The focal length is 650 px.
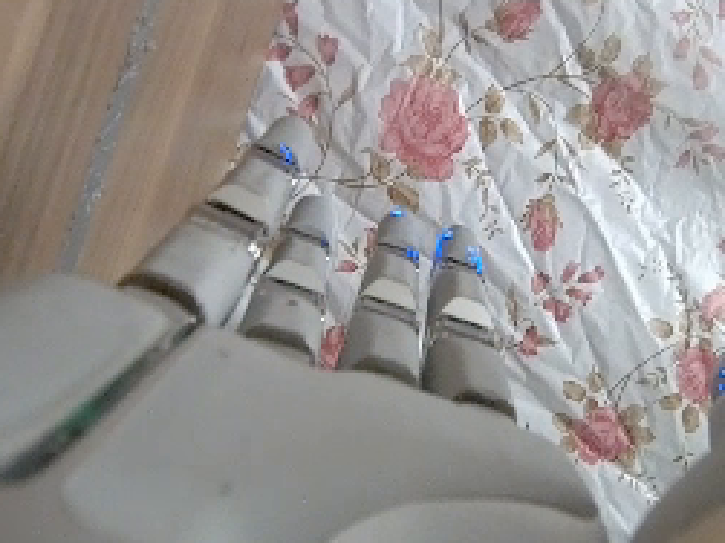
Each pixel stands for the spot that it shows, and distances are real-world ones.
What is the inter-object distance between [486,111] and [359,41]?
120mm

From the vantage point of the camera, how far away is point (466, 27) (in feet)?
1.750

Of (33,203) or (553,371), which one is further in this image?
(553,371)

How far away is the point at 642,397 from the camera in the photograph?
0.564 meters

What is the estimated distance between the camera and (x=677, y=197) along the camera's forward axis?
1.801 ft

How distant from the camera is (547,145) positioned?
54.3 centimetres

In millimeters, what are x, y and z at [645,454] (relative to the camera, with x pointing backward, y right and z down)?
(-578, 265, 157)

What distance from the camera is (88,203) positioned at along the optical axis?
0.950 ft

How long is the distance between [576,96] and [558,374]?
228 millimetres

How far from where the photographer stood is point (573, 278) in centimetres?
55.1

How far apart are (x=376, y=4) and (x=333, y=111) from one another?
9.0cm

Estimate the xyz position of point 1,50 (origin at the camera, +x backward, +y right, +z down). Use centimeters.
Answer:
(-19.4, -9.8, -5.8)

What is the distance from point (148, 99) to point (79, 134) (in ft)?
0.207

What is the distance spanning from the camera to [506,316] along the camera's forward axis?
21.92 inches

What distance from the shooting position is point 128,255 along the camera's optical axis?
0.368m

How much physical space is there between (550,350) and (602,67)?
0.235m

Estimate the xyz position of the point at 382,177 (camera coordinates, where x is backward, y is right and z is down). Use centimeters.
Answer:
(-54.6, 2.1, -7.5)

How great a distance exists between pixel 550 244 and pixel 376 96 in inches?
7.48

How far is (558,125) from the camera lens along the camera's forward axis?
0.542 m
